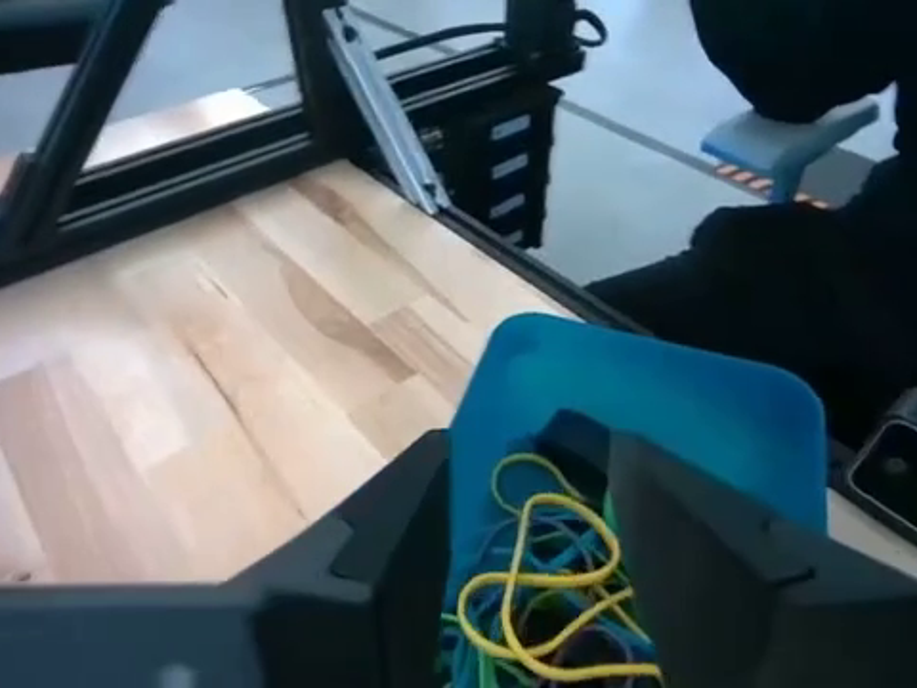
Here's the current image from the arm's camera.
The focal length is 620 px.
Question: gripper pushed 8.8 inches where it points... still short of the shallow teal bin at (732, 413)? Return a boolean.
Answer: False

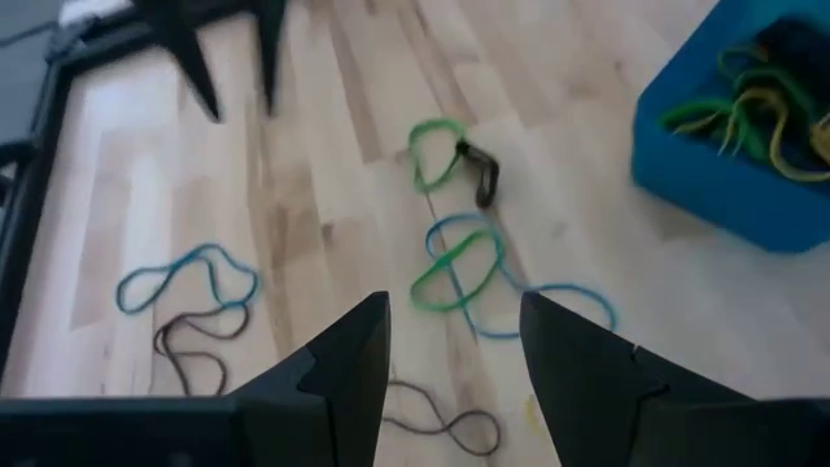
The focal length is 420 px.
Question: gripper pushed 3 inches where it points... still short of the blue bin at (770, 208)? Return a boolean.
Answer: True

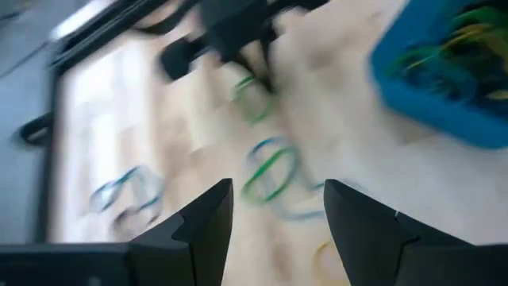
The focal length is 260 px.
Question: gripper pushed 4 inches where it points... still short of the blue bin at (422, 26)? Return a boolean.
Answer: True

